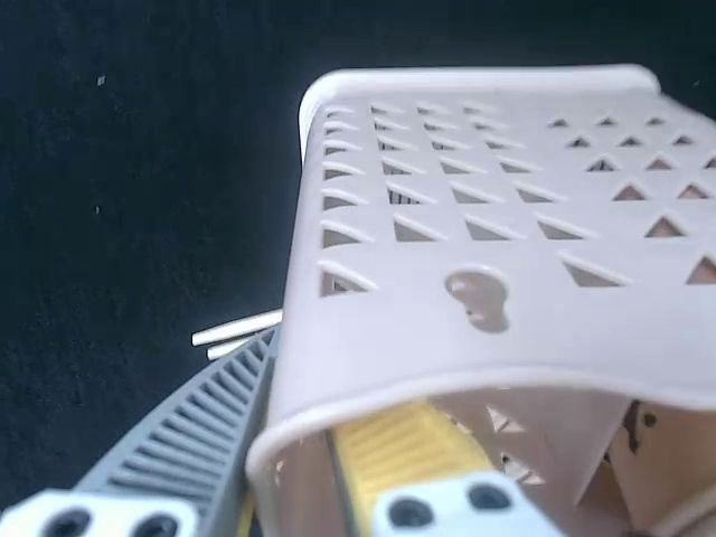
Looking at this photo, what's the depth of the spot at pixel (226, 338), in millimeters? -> 233 mm
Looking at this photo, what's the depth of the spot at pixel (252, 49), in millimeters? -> 209 mm
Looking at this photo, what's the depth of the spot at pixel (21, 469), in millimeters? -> 247 mm
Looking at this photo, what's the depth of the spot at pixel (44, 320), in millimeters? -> 231 mm
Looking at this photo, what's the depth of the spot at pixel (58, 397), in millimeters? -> 238 mm
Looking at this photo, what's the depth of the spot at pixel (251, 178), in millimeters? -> 218 mm
